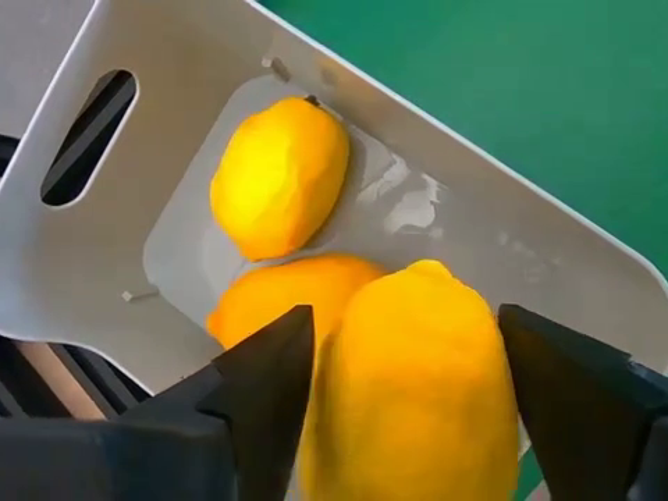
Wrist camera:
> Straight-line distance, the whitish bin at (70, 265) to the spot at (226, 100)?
9.8 cm.
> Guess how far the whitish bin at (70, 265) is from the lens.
19.2 cm.
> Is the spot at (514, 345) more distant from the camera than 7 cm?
Yes.
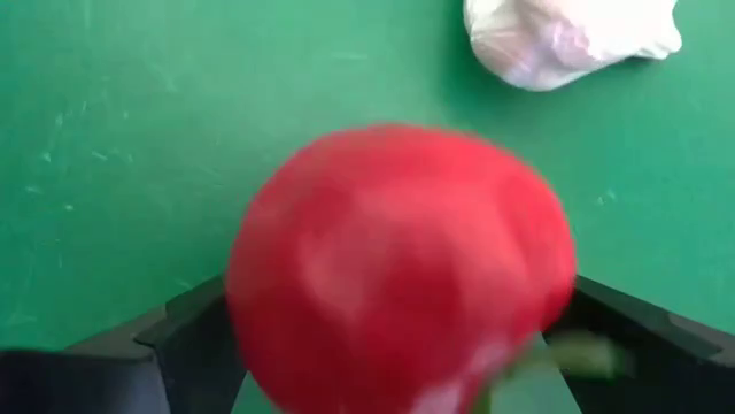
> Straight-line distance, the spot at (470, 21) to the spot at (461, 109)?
2.6 cm.
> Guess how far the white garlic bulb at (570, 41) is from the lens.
8.2 cm.
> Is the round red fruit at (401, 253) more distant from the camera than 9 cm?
No.
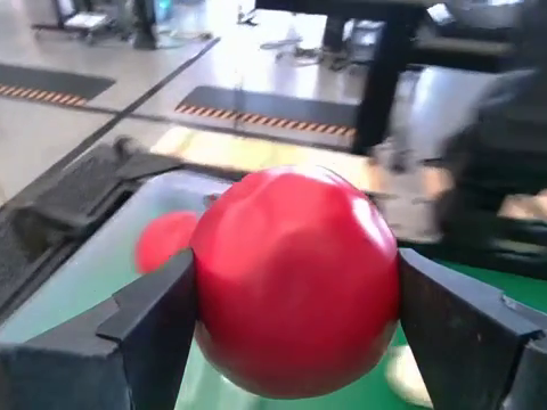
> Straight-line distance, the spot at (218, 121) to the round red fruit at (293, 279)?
217.9 cm.
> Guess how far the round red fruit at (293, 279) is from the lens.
8.4 cm.
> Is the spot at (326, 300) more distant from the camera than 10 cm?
No.
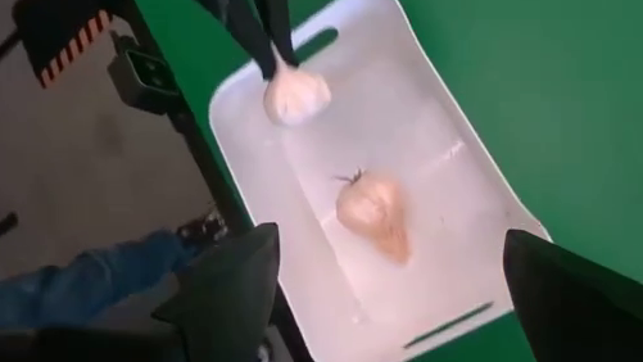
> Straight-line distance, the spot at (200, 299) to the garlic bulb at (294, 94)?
14.7 cm.
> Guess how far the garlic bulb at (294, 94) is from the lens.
20.1 cm.
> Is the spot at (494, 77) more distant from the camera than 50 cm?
No.
